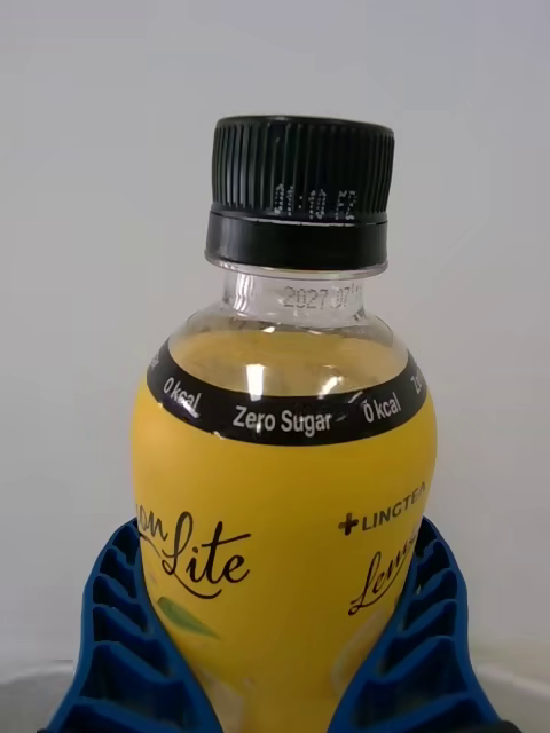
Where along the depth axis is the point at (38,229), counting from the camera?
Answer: The camera is 0.230m from the point at (38,229).
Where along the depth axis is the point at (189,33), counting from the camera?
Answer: The camera is 0.210m from the point at (189,33).
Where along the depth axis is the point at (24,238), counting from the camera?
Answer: The camera is 0.232m from the point at (24,238).
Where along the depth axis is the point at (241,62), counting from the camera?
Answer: The camera is 0.210m from the point at (241,62).
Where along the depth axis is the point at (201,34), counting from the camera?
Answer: The camera is 0.210m from the point at (201,34).
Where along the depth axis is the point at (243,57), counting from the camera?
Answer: The camera is 0.209m from the point at (243,57).
